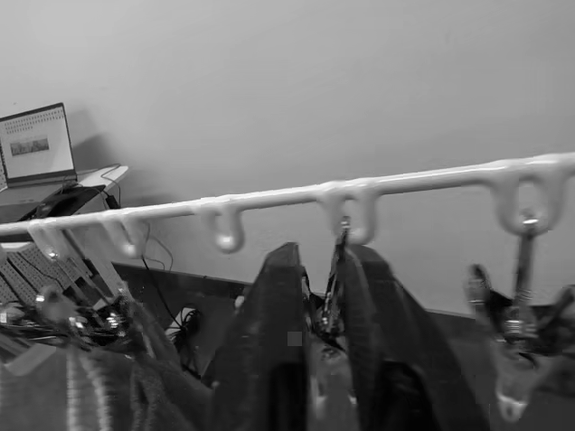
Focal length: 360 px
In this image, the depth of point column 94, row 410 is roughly 137mm.
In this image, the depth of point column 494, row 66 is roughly 616mm.
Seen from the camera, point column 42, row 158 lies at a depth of 1081mm.
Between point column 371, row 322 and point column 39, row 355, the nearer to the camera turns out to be point column 371, row 322.
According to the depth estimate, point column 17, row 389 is 150mm from the camera.
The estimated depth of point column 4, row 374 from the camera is 150mm.
